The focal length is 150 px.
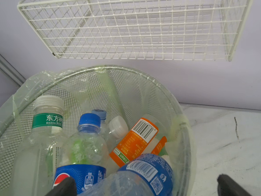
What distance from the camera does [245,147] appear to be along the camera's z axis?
1.270 ft

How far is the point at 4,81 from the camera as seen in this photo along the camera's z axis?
0.668 meters

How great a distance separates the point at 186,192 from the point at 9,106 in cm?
26.3

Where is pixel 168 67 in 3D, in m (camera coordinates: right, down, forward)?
(0.116, -0.085, 0.433)

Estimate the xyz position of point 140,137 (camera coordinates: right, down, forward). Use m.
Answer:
(0.016, 0.051, 0.205)

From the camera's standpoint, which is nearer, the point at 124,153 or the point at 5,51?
the point at 124,153

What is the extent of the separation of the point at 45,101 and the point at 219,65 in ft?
1.328

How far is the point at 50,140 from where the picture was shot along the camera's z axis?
218 mm

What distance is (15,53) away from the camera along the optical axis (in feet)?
1.931

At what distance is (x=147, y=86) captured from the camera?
237 mm

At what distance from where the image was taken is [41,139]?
0.716 ft

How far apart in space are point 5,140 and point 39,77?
0.322 feet

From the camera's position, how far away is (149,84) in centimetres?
22.7

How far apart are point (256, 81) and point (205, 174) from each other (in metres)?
0.278

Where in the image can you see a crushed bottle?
[123,194]

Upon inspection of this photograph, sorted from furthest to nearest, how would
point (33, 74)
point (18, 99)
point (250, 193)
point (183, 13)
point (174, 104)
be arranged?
point (33, 74) → point (250, 193) → point (183, 13) → point (18, 99) → point (174, 104)

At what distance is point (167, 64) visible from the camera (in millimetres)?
425

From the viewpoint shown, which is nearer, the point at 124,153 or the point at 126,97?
the point at 124,153
